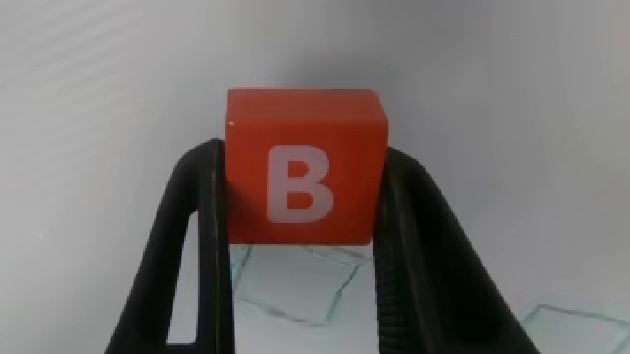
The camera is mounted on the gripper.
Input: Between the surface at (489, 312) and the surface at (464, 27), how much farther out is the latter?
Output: Relative to the surface at (489, 312), the surface at (464, 27) is further back by 3.4 inches.
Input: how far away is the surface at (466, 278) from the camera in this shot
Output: The distance from the camera to the surface at (466, 278) is 3.6 inches.
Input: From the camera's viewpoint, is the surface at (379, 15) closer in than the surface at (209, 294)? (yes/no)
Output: No.
